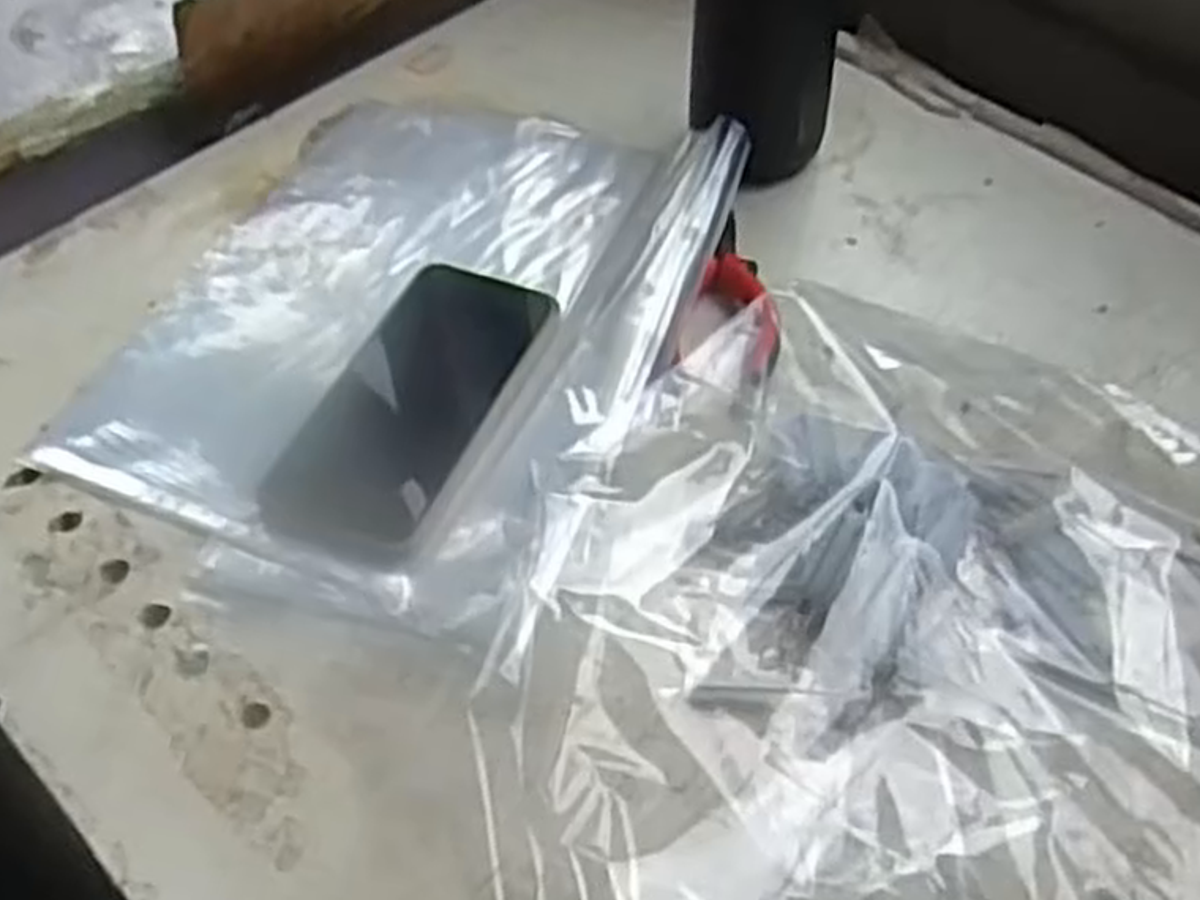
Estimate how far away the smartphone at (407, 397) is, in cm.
57.5
